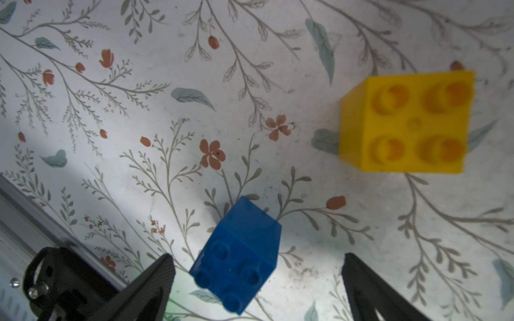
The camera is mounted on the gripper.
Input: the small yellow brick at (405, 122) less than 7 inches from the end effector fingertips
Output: Yes.
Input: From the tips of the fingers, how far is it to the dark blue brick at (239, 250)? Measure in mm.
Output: 20 millimeters.
